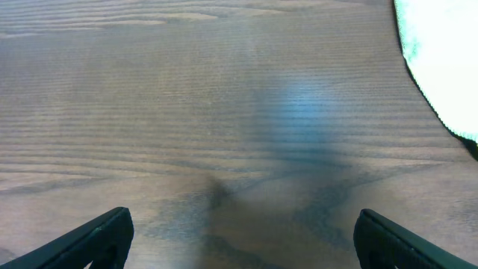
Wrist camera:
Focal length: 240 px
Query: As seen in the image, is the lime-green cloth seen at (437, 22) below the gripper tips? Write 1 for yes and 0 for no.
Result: 0.
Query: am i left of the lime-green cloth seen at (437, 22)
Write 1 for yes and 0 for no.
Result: 1
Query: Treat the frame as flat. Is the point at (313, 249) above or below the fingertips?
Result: Below.
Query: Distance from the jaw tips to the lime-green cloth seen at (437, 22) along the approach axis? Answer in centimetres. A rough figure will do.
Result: Roughly 19 cm.
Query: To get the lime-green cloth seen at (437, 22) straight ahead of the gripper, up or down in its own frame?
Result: Up.
